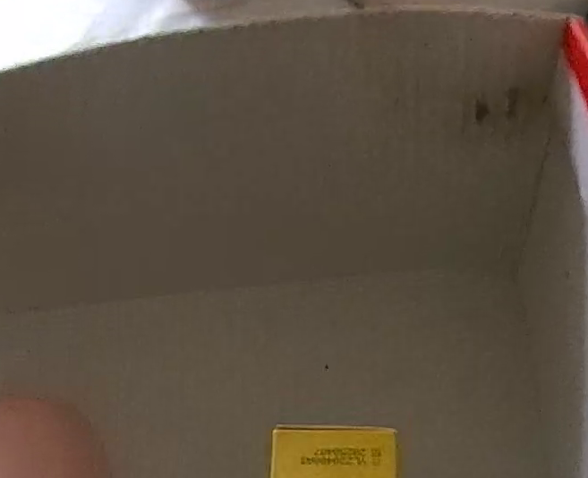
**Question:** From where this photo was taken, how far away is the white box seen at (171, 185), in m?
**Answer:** 0.195 metres

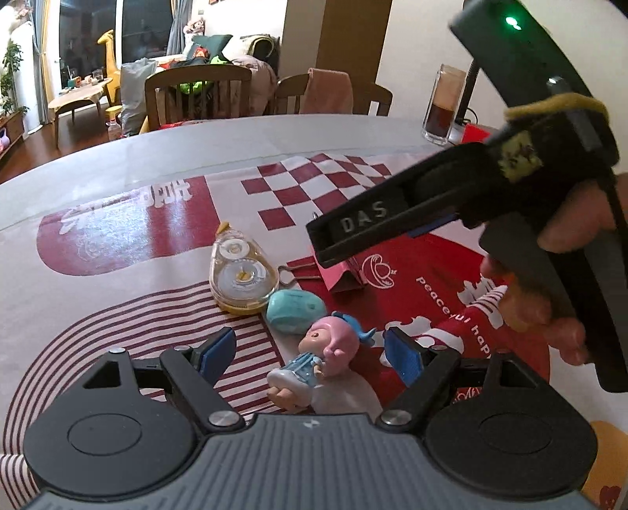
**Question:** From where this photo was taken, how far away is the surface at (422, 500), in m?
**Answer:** 0.035 metres

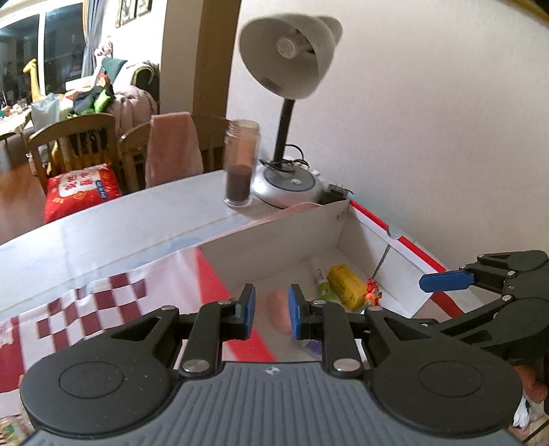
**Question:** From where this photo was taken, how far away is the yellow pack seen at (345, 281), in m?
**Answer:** 0.375 metres

